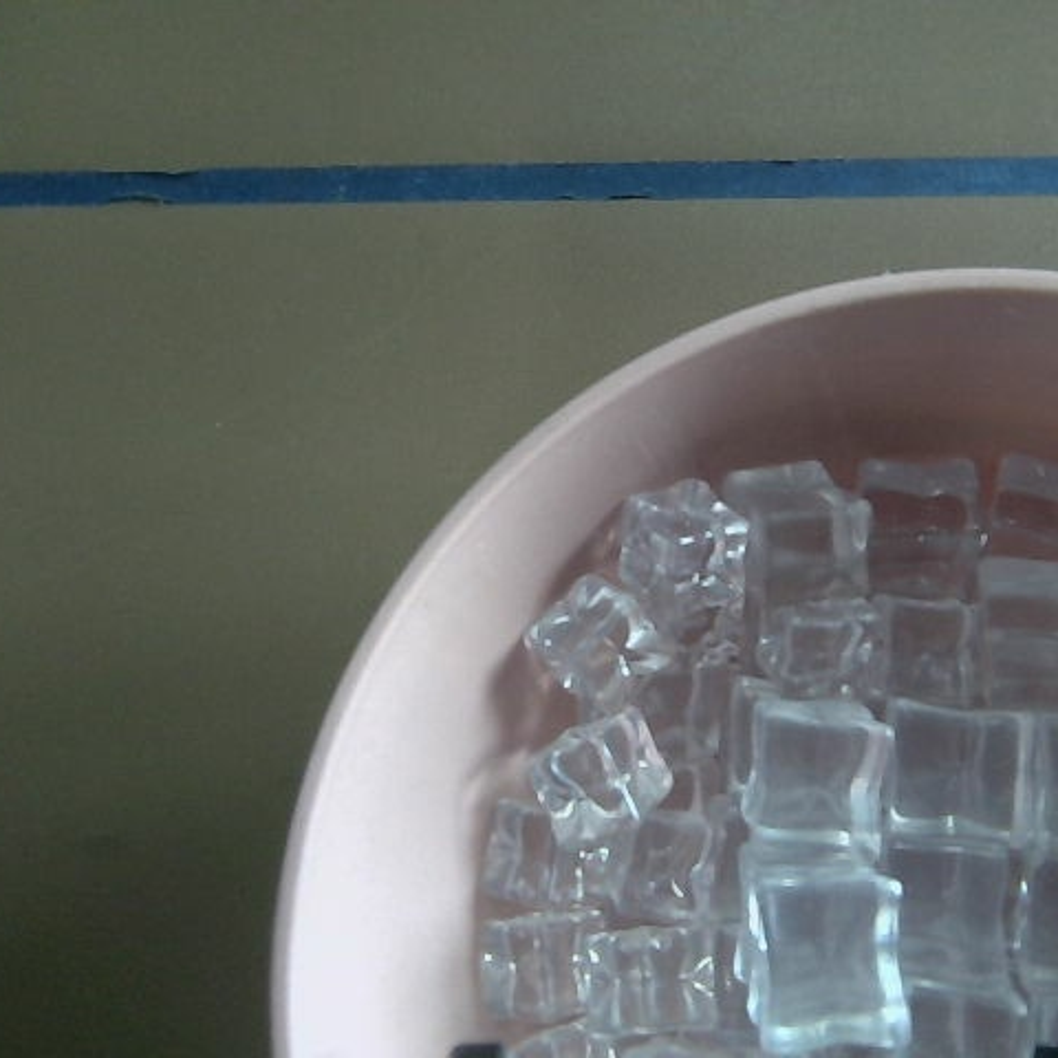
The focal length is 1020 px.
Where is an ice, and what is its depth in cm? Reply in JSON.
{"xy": [602, 772], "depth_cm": 19.3}
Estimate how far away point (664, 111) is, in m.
0.266
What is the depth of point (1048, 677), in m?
0.186
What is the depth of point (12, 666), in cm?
26.0
